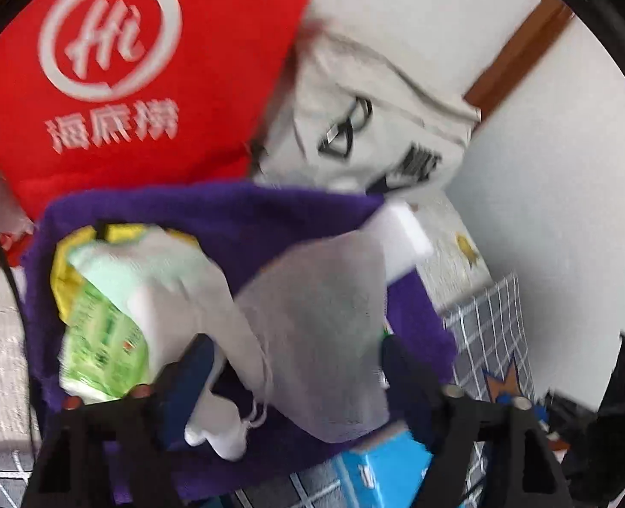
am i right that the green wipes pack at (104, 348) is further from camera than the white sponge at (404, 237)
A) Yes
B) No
B) No
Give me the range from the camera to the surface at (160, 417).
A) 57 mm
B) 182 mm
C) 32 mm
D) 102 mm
A) 57 mm
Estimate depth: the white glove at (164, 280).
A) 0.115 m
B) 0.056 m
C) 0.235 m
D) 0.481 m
A) 0.115 m
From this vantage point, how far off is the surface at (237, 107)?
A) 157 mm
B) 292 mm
A) 157 mm
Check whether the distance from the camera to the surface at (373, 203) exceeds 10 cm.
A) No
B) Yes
B) Yes
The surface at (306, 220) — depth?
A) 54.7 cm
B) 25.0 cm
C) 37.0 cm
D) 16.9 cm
B) 25.0 cm
